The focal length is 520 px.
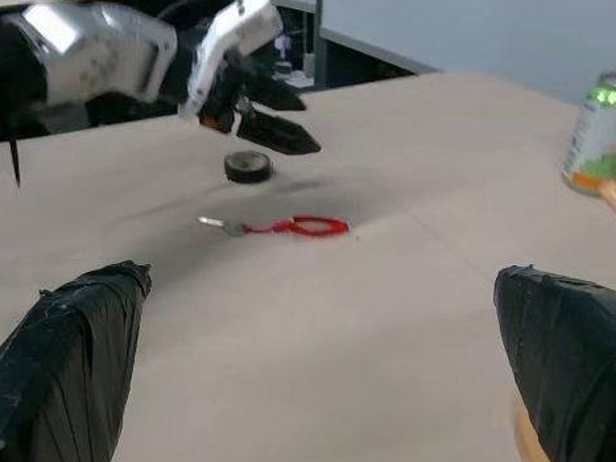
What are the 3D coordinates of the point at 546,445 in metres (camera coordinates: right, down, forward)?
(0.038, 0.034, 0.085)

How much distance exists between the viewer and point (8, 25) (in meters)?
0.311

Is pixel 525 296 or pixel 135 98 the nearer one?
pixel 525 296

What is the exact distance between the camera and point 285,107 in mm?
442

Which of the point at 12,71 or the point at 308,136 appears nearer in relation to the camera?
the point at 12,71

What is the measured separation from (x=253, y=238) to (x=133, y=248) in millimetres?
103

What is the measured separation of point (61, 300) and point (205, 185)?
0.459 metres

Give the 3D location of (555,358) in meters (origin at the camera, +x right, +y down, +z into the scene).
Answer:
(0.038, 0.019, 0.081)

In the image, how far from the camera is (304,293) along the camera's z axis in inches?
15.61

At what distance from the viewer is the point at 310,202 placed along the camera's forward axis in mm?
505

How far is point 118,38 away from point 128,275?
1.018ft

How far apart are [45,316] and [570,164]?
1.861 feet

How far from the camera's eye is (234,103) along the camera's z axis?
410mm

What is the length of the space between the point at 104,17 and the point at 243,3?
0.103 meters

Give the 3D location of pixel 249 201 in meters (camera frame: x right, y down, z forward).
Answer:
(-0.057, -0.029, 0.502)

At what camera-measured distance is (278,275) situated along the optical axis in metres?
0.412

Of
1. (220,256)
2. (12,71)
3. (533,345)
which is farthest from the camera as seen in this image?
(220,256)

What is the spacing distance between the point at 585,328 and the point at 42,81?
1.107 feet

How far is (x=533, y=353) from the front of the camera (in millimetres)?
89

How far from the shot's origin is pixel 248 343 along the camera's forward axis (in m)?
0.349

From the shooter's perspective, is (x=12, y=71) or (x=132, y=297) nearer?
(x=132, y=297)

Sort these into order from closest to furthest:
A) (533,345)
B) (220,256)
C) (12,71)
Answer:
(533,345) → (12,71) → (220,256)

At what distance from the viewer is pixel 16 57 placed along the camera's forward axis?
30.2 centimetres
